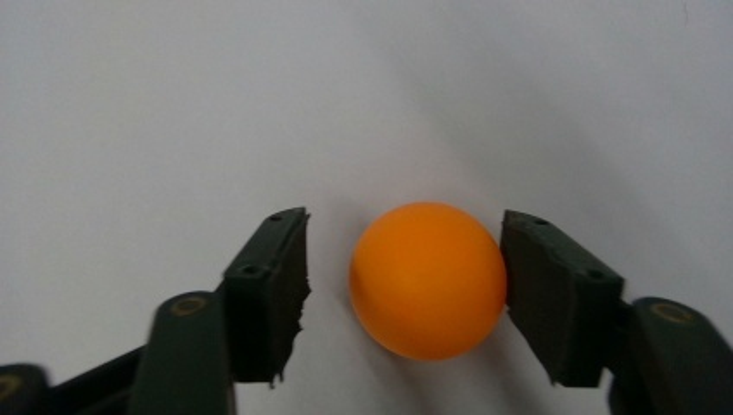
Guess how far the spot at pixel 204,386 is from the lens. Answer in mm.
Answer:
48 mm, roughly.
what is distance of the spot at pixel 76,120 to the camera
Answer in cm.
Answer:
I'd estimate 14.3 cm.
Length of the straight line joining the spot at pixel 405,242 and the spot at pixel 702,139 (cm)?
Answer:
Somewhere around 11.4 cm.
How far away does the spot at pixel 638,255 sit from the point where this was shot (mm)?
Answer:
It's roughly 119 mm from the lens.
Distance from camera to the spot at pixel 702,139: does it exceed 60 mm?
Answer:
yes
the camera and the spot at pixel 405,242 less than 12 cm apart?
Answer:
yes
